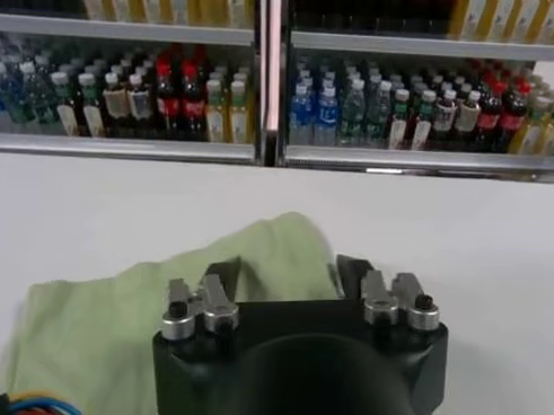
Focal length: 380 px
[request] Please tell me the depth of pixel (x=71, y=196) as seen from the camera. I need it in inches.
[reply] about 10.3 inches
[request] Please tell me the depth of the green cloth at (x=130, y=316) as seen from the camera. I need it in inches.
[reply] about 7.6 inches
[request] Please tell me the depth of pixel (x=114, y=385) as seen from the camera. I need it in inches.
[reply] about 6.6 inches
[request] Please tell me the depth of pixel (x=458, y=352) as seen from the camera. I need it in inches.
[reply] about 7.3 inches
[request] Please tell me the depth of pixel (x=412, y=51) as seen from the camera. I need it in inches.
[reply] about 38.2 inches
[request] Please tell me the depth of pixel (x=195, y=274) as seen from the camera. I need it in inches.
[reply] about 8.9 inches
